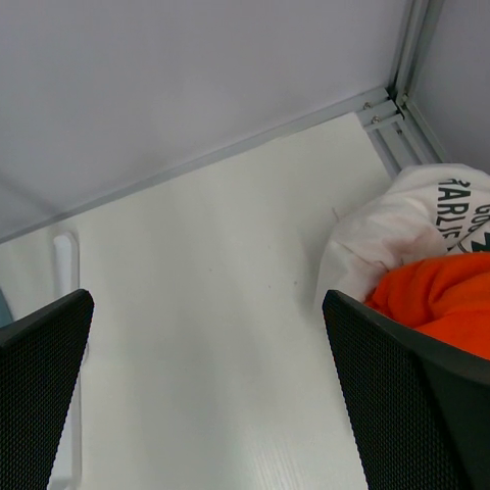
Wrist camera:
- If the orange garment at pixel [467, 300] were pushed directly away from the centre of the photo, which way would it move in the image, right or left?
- Right.
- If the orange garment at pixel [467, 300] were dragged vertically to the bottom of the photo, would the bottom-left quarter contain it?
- No.
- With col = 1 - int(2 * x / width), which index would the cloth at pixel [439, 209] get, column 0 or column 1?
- Column 0.
